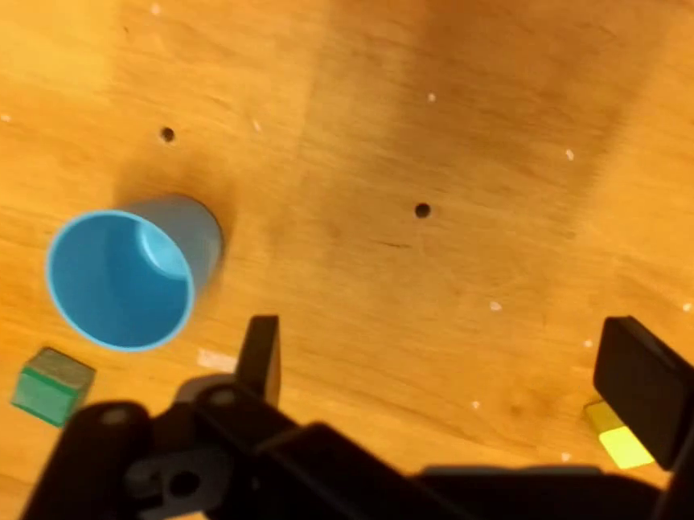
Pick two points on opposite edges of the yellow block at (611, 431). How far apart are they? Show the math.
Real size: about 4.9 cm
Edge pixels: (589, 405), (638, 465)
Size in the image = sqrt((638 - 589)^2 + (465 - 405)^2) = 77 px
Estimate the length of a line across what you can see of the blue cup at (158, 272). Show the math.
Real size: about 9.2 cm
Edge pixels: (52, 295), (217, 260)
Size in the image = sqrt((217 - 52)^2 + (295 - 260)^2) = 169 px
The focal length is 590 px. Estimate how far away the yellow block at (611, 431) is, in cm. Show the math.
Distance from the camera = focal length * real size / size in the image = 590 * 4.9 / 77 = 37.5 cm
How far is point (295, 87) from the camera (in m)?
0.344
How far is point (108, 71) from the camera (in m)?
0.356
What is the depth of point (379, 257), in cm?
37.3
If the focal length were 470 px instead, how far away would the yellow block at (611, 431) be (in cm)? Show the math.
Distance from the camera = focal length * real size / size in the image = 470 * 4.9 / 77 = 29.9 cm
